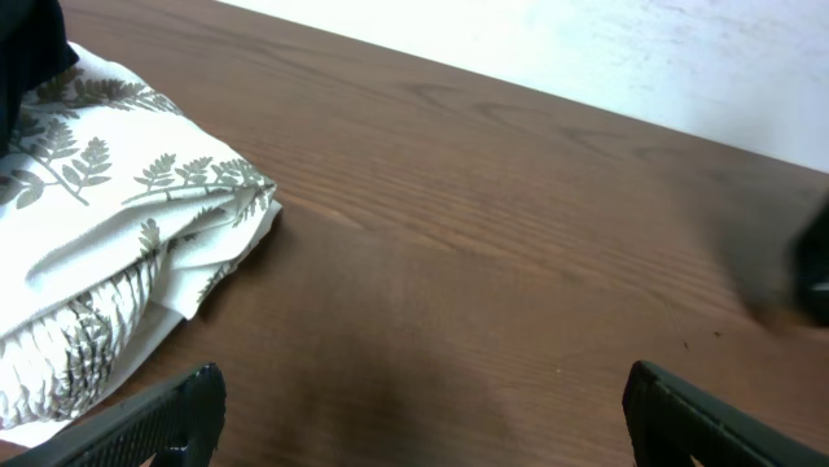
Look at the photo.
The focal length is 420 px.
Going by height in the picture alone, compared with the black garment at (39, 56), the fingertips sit lower.
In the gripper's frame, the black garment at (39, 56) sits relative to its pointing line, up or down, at 63 millimetres up.
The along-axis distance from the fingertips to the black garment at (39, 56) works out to 101 millimetres.
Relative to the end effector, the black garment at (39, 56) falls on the left.
